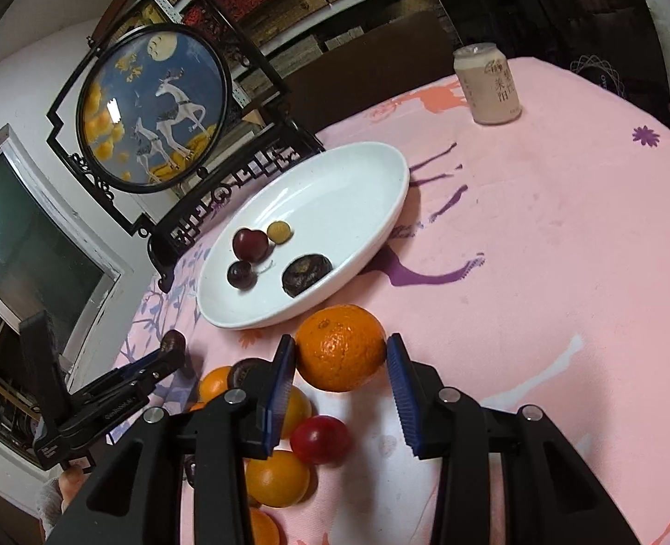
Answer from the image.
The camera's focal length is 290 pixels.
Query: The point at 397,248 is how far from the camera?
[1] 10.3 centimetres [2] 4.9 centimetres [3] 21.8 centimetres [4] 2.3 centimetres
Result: [3] 21.8 centimetres
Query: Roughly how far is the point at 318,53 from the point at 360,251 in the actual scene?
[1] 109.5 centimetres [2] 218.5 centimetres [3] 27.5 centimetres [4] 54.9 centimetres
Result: [1] 109.5 centimetres
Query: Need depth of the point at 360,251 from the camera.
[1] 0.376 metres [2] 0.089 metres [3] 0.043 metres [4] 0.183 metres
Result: [4] 0.183 metres
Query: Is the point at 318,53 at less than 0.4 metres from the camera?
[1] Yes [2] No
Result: [2] No
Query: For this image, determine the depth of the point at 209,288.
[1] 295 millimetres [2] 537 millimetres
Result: [1] 295 millimetres
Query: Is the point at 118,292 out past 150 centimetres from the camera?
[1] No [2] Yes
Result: [1] No
